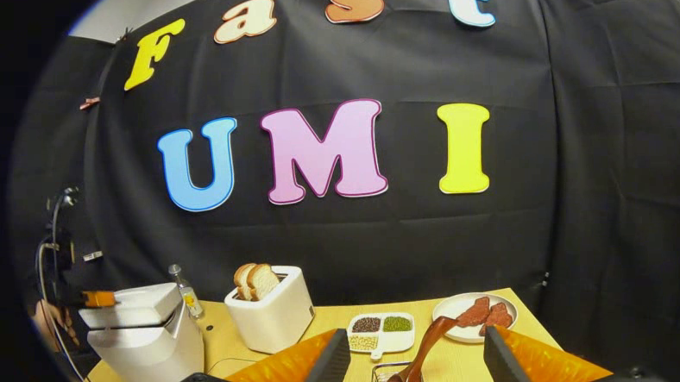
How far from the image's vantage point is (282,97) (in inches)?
30.77

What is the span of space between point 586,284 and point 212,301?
4.250 feet

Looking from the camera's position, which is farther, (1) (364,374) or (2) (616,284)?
(2) (616,284)

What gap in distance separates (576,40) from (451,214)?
0.868 metres

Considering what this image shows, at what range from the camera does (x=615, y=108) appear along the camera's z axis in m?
0.473

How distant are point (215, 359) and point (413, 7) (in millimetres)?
1281

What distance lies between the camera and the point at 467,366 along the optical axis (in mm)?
378

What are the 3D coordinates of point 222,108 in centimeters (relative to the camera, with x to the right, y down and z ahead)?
(-39.5, -29.7, 79.8)

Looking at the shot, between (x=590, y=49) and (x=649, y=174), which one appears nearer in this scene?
(x=649, y=174)

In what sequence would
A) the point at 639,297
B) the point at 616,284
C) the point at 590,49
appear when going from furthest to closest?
1. the point at 590,49
2. the point at 616,284
3. the point at 639,297

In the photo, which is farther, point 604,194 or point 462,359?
point 604,194

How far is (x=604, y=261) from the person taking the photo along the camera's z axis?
52.3 cm

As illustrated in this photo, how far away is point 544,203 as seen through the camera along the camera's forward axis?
74.1 cm

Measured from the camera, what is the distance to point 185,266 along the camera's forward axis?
843mm

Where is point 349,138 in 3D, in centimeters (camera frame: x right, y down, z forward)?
(2.3, -16.8, 77.3)

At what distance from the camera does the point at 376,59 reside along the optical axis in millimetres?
749

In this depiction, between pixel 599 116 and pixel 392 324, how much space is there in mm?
923

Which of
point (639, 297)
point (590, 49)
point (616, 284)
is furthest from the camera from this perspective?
point (590, 49)

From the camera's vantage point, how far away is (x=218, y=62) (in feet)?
2.579

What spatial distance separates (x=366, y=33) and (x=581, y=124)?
0.778m

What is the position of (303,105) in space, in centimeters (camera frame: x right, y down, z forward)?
(-11.9, -28.0, 77.8)

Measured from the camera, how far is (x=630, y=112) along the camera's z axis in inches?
16.56
